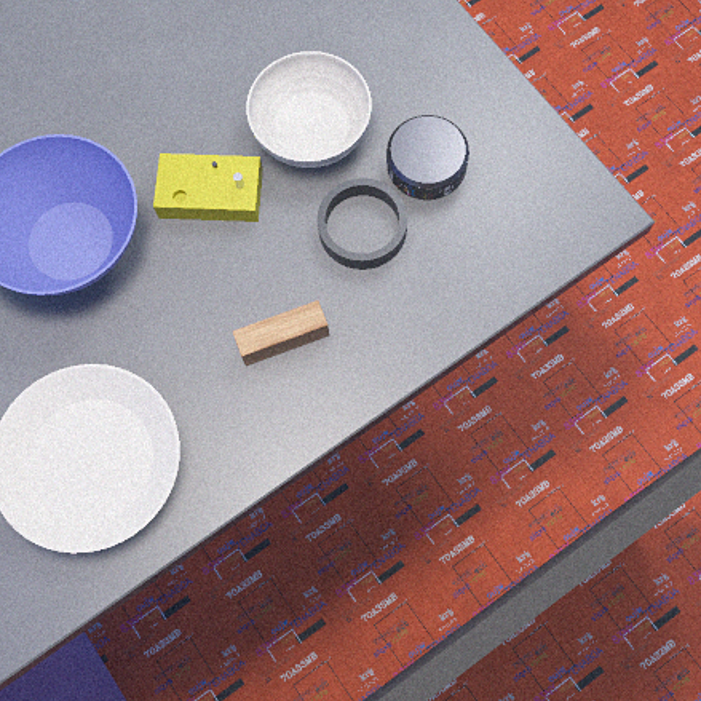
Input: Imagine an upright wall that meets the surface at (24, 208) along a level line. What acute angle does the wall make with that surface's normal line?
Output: 54°
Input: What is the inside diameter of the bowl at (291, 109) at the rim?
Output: 0.125 m
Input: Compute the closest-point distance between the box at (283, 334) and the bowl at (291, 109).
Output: 0.145 m
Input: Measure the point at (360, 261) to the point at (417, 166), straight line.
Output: 0.115 m
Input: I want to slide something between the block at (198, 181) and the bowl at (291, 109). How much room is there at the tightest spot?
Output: 0.009 m
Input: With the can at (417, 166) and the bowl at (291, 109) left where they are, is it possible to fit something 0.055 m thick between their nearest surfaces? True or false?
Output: false
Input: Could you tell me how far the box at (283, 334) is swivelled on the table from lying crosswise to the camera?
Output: 21°
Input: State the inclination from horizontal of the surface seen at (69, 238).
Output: 0°
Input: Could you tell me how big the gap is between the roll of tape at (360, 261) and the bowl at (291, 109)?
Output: 0.023 m
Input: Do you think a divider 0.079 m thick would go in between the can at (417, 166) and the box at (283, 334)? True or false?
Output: true
